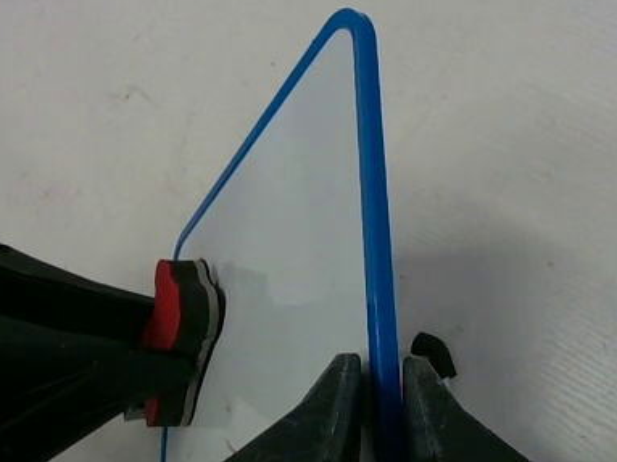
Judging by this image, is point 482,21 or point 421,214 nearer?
point 421,214

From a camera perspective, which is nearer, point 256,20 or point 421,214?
point 421,214

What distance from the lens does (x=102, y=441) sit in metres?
0.357

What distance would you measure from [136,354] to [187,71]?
22.9cm

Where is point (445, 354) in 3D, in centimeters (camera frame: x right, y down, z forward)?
(6.2, 5.6, 28.0)

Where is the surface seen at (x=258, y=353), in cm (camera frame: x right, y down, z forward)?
(-1.6, 4.1, 21.3)

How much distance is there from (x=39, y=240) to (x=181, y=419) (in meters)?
0.216

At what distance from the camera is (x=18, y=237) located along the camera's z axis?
448 millimetres

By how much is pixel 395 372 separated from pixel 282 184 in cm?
9.5

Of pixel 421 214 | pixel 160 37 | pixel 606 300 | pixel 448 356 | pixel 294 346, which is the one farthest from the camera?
pixel 160 37

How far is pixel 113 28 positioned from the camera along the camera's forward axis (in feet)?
1.551

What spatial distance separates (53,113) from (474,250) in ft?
1.067

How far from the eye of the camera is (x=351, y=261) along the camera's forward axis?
0.156 metres

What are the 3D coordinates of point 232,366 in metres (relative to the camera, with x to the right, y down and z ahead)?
(-0.028, 0.050, 0.236)

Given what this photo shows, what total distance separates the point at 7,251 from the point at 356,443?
0.627ft

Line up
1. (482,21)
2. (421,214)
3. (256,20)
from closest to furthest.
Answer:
(421,214) → (482,21) → (256,20)

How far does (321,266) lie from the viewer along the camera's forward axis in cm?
17.3

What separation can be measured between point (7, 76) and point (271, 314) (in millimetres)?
400

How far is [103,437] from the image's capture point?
35.8 cm

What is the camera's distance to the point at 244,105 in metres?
0.390

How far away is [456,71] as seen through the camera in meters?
0.329

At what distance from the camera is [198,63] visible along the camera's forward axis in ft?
1.377

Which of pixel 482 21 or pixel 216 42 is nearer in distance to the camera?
pixel 482 21
